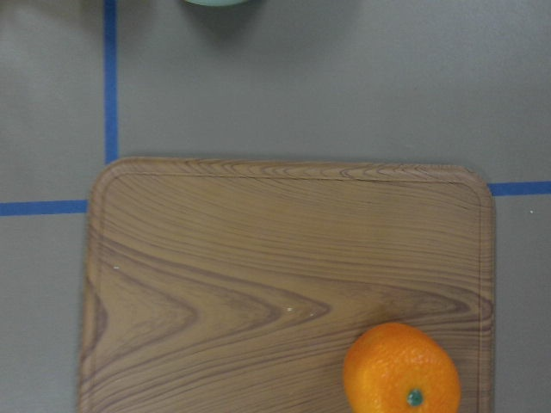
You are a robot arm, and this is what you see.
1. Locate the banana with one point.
no banana in view
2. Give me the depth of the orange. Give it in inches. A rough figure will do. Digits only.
10
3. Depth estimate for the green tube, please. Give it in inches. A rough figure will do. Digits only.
not in view
